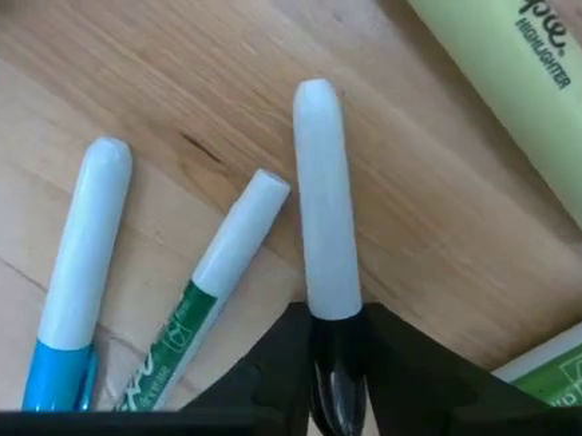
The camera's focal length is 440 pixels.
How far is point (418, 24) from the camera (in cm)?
8.8
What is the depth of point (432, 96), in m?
0.092
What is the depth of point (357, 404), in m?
0.099
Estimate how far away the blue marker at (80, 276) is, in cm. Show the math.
Physical span: about 1.2 cm
Endpoints: (54, 271), (105, 281)
Apparent span = sqrt((105 - 54)^2 + (281 - 271)^2) = 52 px
Depth = focal length * physical span / apparent span = 440 * 1.2 / 52 = 10.2 cm
